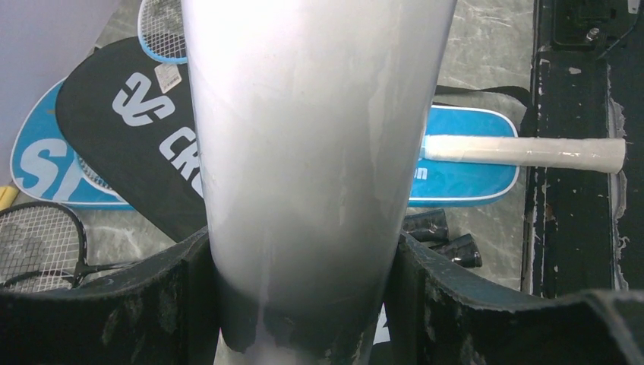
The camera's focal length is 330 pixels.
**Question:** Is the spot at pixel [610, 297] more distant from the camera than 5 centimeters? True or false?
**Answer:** False.

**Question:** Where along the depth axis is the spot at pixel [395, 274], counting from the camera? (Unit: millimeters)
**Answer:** 109 millimeters or so.

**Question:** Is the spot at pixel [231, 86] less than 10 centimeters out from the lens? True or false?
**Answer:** True.

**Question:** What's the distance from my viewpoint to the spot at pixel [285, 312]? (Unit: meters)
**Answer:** Maybe 0.094 meters.

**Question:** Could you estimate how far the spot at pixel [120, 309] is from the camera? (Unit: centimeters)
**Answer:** It's 6.0 centimeters away.

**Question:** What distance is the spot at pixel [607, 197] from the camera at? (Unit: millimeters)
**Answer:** Its depth is about 298 millimeters.

